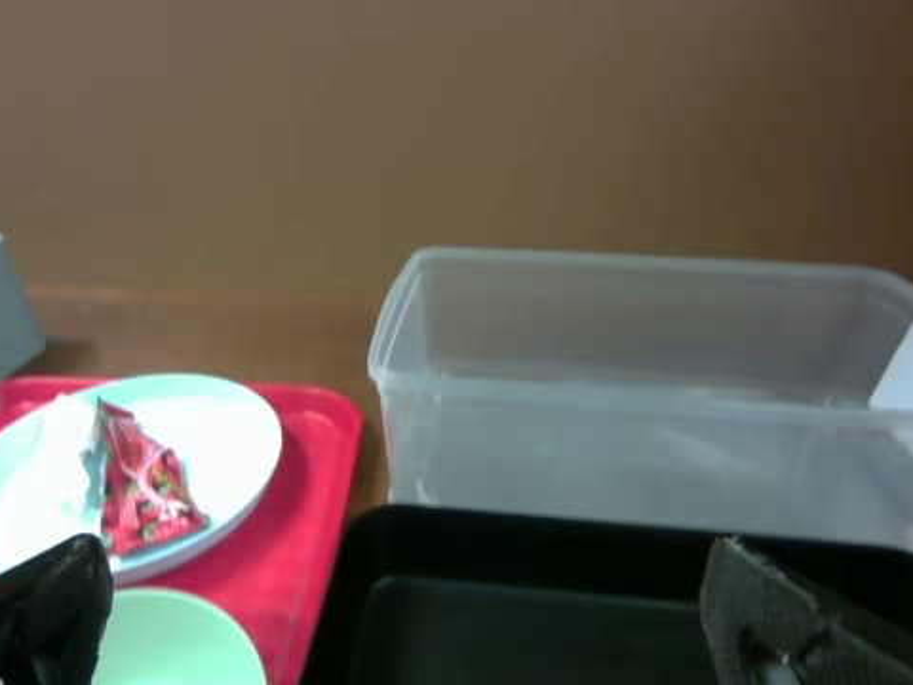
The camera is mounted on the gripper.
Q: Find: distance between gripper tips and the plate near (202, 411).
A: 359 mm
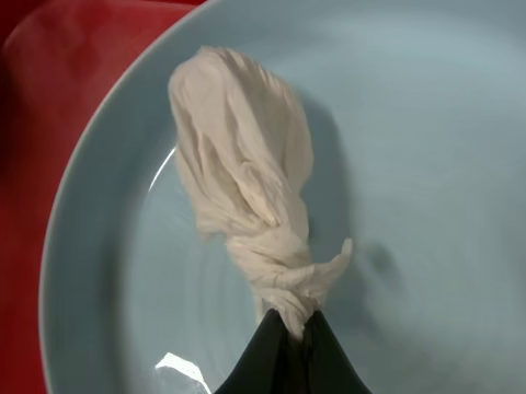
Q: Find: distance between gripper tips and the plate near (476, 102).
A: 78 mm
